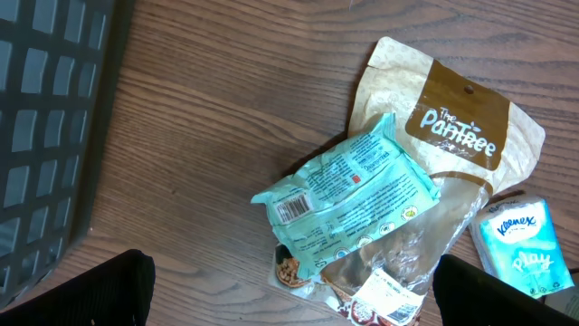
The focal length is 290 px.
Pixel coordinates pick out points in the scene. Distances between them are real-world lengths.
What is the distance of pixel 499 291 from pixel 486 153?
0.166 metres

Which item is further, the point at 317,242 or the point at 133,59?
the point at 133,59

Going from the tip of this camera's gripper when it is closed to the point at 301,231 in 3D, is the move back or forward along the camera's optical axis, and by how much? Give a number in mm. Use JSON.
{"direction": "forward", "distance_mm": 129}

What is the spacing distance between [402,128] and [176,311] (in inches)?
10.99

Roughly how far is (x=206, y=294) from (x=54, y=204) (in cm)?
15.5

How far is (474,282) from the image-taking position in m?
0.076

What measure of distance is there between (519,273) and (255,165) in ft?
0.750

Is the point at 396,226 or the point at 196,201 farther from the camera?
the point at 196,201

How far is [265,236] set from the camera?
0.275 m

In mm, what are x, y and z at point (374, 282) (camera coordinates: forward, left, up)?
(224, -64, -91)

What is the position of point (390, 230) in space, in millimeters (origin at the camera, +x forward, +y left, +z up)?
(211, -72, -48)

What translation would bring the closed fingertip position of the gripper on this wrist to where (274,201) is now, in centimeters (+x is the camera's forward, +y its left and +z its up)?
(12.7, 1.1, 0.6)

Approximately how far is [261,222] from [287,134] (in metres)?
0.085

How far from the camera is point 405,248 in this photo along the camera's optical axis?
0.220 metres

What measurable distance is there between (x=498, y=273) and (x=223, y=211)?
23.5 centimetres

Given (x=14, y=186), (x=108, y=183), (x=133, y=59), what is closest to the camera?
(x=14, y=186)

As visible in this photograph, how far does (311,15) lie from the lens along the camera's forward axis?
0.243 meters

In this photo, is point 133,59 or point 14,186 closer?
point 14,186

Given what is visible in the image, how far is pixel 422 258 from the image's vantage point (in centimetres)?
21.6

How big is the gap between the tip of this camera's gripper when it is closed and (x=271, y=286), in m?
0.205

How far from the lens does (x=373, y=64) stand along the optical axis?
0.729 feet

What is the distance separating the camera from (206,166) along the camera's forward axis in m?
0.271

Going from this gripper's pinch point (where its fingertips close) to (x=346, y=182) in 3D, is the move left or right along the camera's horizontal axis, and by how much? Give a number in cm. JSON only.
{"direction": "right", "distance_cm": 4.3}

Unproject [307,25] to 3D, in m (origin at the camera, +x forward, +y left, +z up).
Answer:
(0.244, -0.014, 0.115)

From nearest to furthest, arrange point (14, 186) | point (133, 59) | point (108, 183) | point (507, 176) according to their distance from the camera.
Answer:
point (14, 186) → point (507, 176) → point (133, 59) → point (108, 183)

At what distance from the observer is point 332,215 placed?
0.223 meters

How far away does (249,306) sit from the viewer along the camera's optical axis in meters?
0.288
